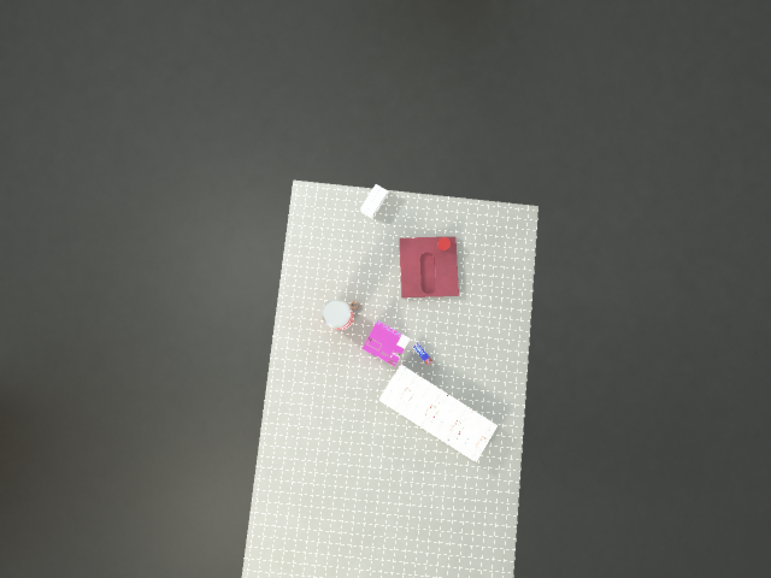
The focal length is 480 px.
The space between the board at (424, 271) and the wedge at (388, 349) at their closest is 7 cm.
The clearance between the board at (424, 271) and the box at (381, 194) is 7 cm.
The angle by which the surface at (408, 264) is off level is 0 deg.
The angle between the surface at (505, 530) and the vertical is 90 deg.
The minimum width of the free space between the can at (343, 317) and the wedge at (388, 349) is 4 cm.
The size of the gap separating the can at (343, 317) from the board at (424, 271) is 11 cm.
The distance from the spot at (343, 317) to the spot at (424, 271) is 23 cm.
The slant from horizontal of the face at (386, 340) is 26 deg.
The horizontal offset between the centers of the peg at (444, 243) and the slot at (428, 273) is 7 cm.
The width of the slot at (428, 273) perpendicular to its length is 3 cm.
